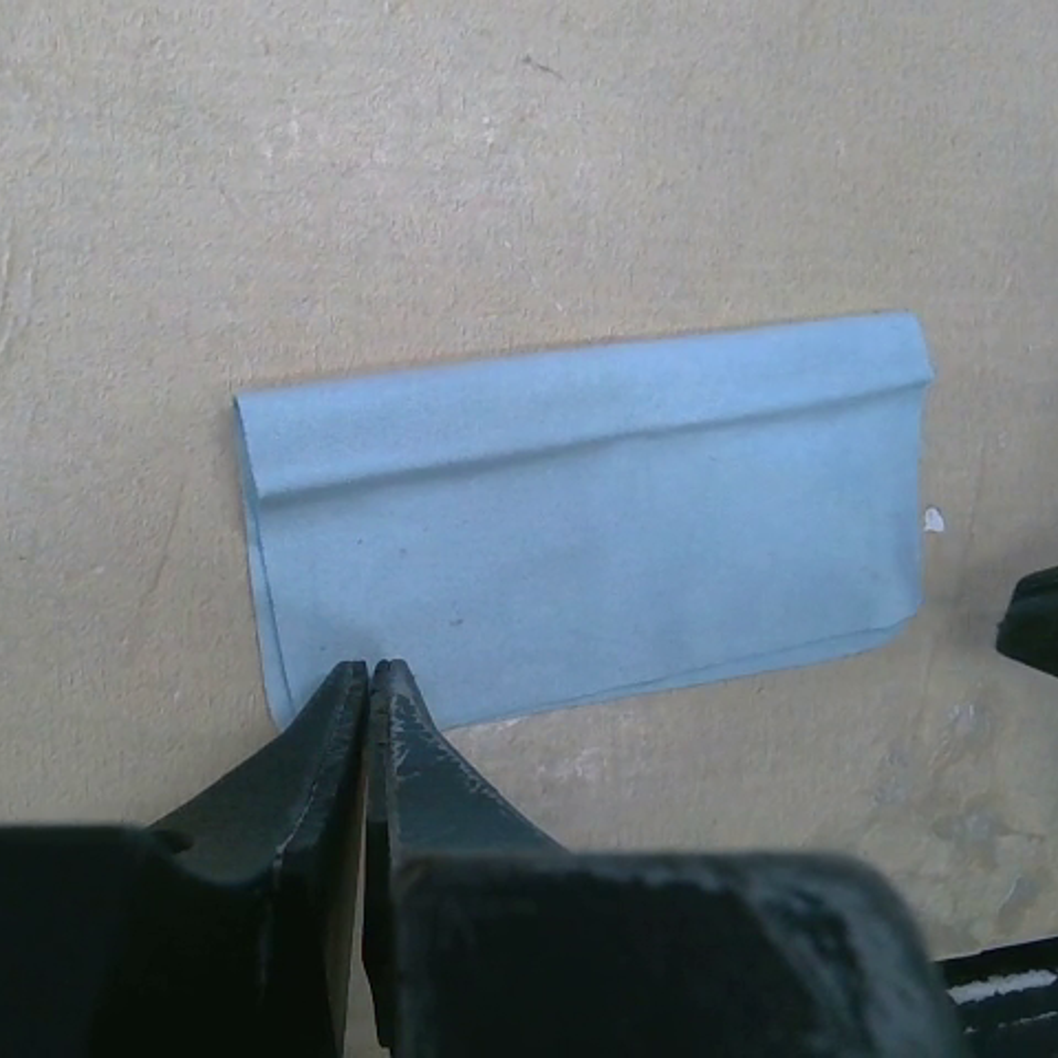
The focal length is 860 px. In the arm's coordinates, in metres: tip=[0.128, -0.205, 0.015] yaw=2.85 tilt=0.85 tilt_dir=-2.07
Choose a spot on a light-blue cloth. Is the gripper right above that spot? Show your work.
Light-blue cloth: pixel (569, 527)
Spot straight below the gripper: (363, 675)
Offset right in the picture ≈ 0.039 m
Offset up in the picture ≈ 0.027 m
Picture right, in the arm's axes = (cos(yaw), sin(yaw)) = (cos(2.85), sin(2.85)) = (-0.958, 0.287)
Picture up, in the arm's axes = (-sin(yaw), cos(yaw)) = (-0.287, -0.958)
Move = offset right × picture right + offset up × picture up = 0.039 × (-0.958, 0.287) + 0.027 × (-0.287, -0.958) = (-0.045, -0.015) m
New position = tip + move = (0.128, -0.205) + (-0.045, -0.015) = (0.083, -0.220) m
Distance to move = √((-0.045)² + (-0.015)²) = 0.047 m
Lined up (within 0.02 m)? 0.047 ≥ 0.02, so no
